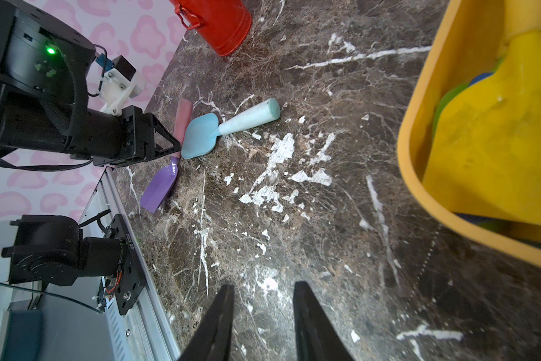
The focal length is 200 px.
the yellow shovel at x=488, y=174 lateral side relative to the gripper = right
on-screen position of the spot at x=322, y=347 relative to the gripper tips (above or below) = below
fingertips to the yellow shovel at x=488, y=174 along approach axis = 4.9cm
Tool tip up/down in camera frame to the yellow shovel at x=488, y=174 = up
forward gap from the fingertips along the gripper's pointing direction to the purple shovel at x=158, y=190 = 25.0cm
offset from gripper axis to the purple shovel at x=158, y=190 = 18.2cm left, 8.8cm down
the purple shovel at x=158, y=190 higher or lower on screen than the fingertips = higher
